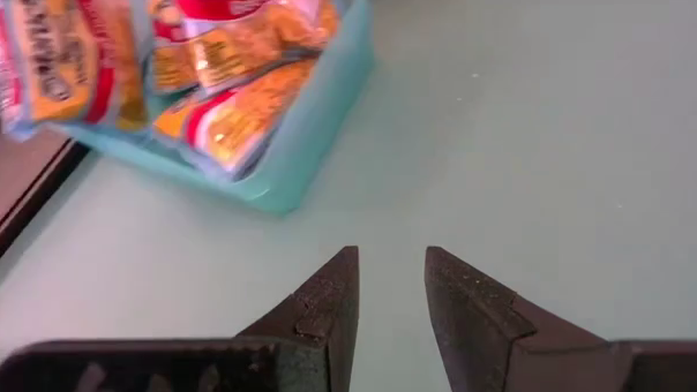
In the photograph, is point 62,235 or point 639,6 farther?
point 62,235

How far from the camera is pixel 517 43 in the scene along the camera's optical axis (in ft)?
0.95

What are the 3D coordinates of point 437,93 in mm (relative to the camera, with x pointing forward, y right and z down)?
(292, 71, -80)

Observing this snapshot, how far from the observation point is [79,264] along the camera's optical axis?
325 mm

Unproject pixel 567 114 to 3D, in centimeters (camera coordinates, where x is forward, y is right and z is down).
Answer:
(25.2, 15.1, -5.6)

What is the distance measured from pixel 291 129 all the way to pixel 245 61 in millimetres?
83

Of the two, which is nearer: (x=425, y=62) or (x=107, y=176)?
(x=425, y=62)

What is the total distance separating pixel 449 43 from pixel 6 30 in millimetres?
321

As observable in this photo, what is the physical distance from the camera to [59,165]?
0.36 metres

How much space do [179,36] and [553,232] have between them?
337 mm

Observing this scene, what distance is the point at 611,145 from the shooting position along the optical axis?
235 millimetres

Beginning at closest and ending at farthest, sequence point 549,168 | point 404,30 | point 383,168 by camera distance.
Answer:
point 549,168 → point 383,168 → point 404,30

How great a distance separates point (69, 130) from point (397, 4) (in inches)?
11.70

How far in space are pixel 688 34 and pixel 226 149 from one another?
0.34 meters

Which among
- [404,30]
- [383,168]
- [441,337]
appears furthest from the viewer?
[404,30]

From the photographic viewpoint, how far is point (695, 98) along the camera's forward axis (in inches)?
9.10

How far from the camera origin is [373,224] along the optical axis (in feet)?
0.86

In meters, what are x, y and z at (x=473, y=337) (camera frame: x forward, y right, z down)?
(0.070, 0.024, 0.027)

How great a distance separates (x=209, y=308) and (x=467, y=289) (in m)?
0.24

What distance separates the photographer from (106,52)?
0.32 meters

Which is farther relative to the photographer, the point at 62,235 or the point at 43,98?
the point at 62,235

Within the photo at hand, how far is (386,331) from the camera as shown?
22.9 centimetres

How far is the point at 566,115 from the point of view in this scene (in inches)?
9.94
